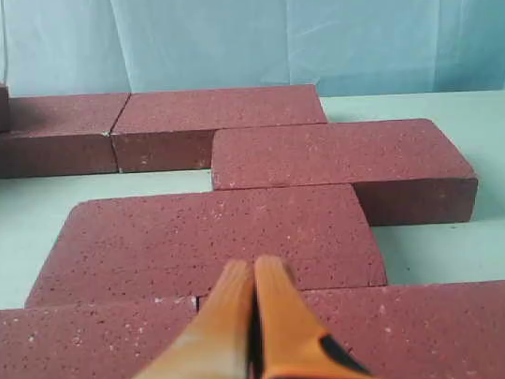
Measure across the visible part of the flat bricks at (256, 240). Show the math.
Real size ≈ 23.6 cm
Endpoints: (50, 253), (372, 234)
Apparent size = √((372 − 50)² + (253 − 234)²) = 323 px
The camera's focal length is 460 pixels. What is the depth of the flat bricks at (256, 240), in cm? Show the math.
Distance = focal length × real size ÷ apparent size = 460 × 23.6 ÷ 323 = 33.6 cm
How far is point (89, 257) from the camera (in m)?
0.333
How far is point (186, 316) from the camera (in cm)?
28.3
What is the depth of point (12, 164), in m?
0.516
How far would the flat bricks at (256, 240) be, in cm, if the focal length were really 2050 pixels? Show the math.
Distance = focal length × real size ÷ apparent size = 2050 × 23.6 ÷ 323 = 149.8 cm
